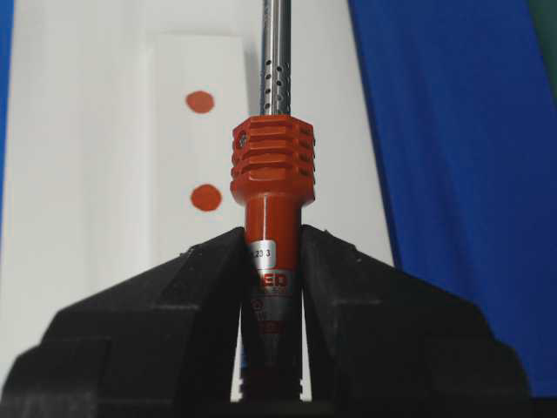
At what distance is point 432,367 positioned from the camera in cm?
7.4

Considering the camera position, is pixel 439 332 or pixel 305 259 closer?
pixel 439 332

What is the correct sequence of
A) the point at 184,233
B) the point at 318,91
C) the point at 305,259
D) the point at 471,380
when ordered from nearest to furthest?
the point at 471,380
the point at 305,259
the point at 184,233
the point at 318,91

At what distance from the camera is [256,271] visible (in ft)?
0.484

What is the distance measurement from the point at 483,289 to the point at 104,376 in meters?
0.326

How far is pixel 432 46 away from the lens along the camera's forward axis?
1.360ft

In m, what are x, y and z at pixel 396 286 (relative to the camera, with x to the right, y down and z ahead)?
(0.020, 0.012, 0.095)

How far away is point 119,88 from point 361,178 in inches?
6.42

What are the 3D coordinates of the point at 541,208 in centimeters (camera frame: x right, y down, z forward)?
(18.2, -0.6, 38.6)

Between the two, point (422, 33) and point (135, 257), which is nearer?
point (135, 257)

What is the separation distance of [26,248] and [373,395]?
283mm

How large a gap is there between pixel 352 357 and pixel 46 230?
0.912 ft

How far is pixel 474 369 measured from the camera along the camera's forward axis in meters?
0.073

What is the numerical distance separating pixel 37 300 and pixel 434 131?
0.273 meters

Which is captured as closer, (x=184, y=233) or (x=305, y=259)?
(x=305, y=259)

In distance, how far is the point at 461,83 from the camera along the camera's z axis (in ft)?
1.339

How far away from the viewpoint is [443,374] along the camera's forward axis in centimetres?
7.3

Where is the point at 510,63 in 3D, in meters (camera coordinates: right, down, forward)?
(0.177, -0.116, 0.424)

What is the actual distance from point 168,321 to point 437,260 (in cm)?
30.3

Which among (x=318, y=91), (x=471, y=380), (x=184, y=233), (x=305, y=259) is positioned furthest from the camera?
(x=318, y=91)

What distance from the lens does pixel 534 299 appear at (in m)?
0.361

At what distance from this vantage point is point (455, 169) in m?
0.383

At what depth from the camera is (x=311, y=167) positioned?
0.156 metres
